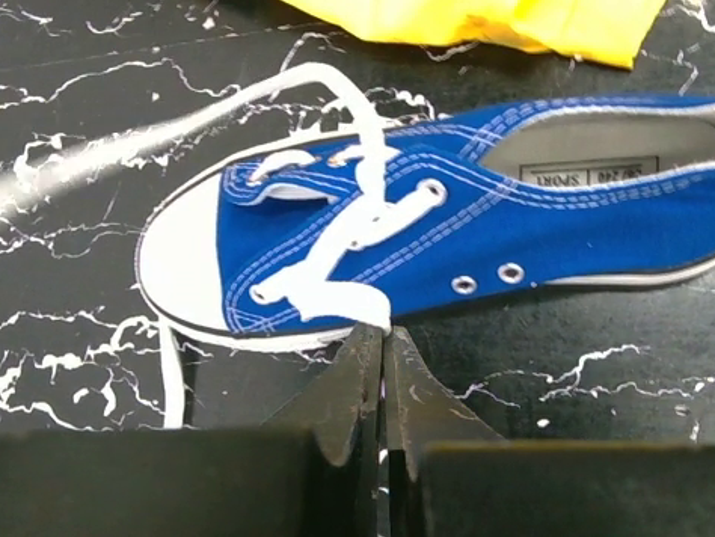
Estimate the distance between the camera and the spot at pixel column 697, row 174. Measure in millimeters.
=> 150 millimetres
Which has more distance from the camera: the spot at pixel column 495, row 47 or the spot at pixel column 661, row 144?
=> The spot at pixel column 495, row 47
400 millimetres: is the spot at pixel column 169, row 385 farther than that from the camera?
=> No
Compute the depth difference, the spot at pixel column 442, row 331 minus the spot at pixel column 364, row 148. Measure in millimeters.
=> 56 millimetres
